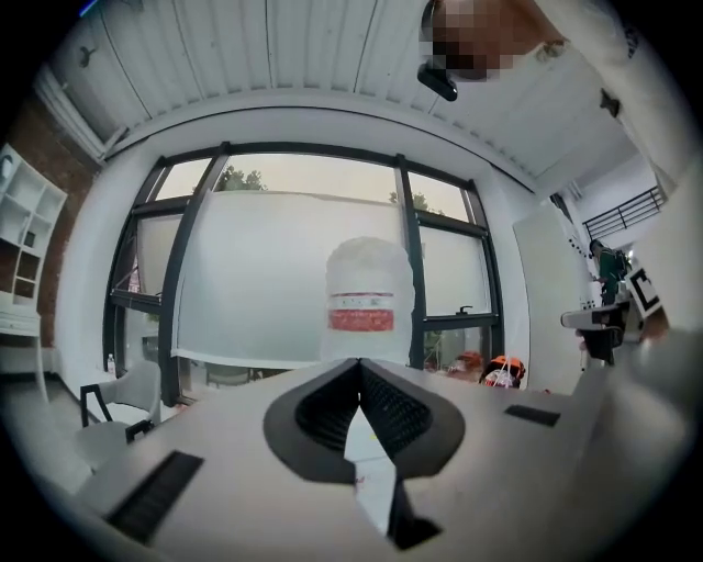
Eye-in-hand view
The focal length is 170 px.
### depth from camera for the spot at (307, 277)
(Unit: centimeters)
Looks like 102.5 centimeters.

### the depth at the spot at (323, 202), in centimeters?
Close to 115.8 centimeters.

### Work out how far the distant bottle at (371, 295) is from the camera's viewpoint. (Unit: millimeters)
Roughly 419 millimeters from the viewpoint.

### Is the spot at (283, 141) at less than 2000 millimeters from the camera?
yep

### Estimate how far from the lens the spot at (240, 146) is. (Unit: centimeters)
112.3 centimeters, roughly.

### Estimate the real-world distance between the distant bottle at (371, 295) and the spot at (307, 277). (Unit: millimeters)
Looks like 699 millimeters.

